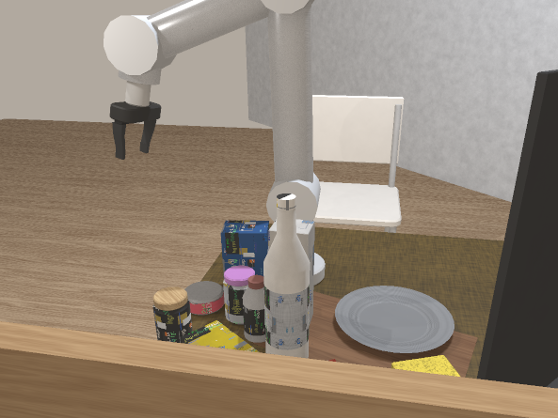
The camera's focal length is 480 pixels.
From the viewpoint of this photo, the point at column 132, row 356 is 23 cm away.
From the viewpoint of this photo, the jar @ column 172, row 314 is 82 cm away.
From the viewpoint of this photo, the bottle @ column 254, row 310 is 85 cm away.
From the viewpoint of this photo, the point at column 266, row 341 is 82 cm away.
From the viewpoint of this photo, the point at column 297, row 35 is 89 cm away.
